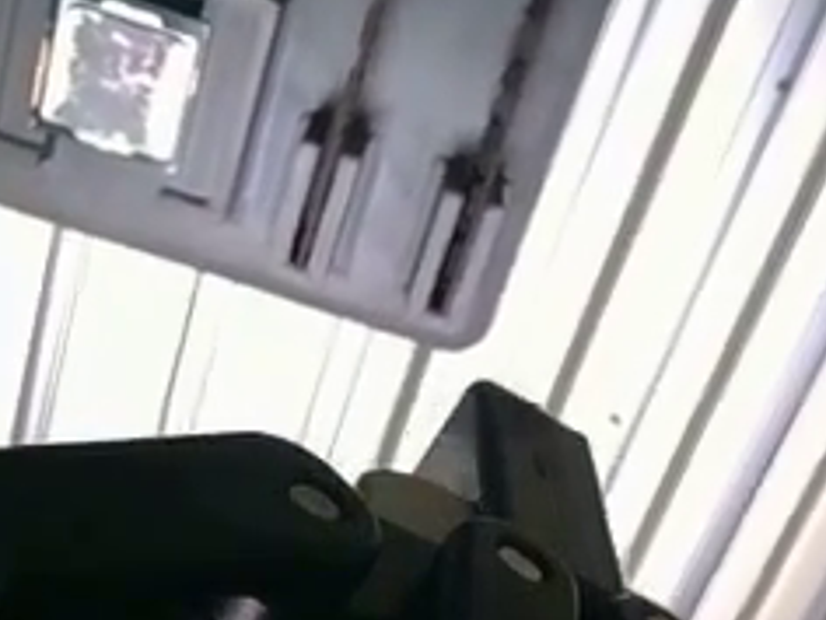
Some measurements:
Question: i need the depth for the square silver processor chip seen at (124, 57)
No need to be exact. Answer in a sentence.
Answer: In camera coordinates, the square silver processor chip seen at (124, 57) has a depth of 13 in.

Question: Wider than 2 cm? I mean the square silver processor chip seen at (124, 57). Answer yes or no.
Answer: yes

